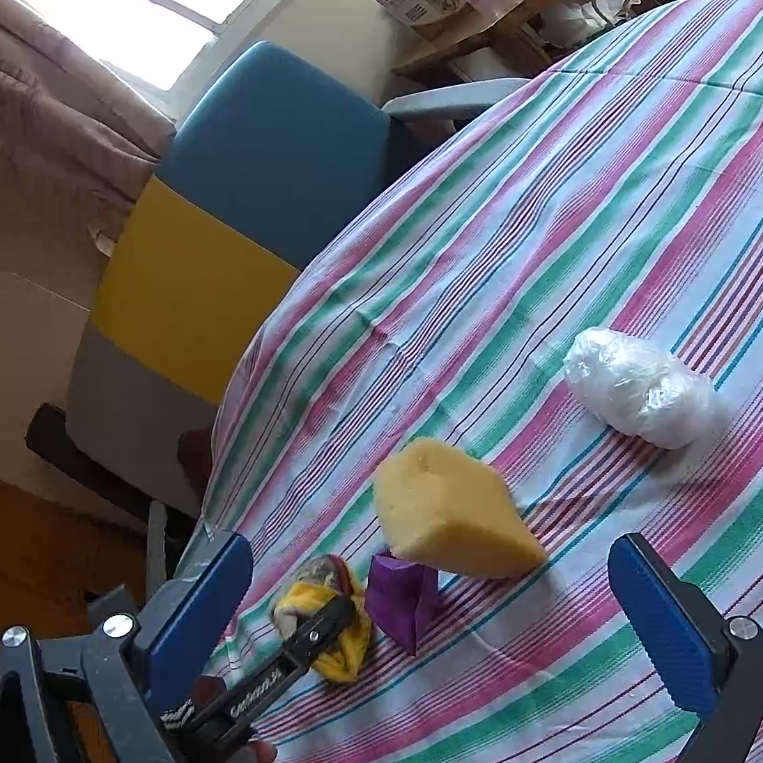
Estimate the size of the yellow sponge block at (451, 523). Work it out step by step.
True size ≈ 7.0 cm
Edges: (406, 446), (483, 577)
Apparent size = sqrt((483 - 406)^2 + (577 - 446)^2) = 152 px
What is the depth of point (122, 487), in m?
1.029
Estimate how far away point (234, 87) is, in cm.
62.5
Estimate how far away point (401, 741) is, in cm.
19.2
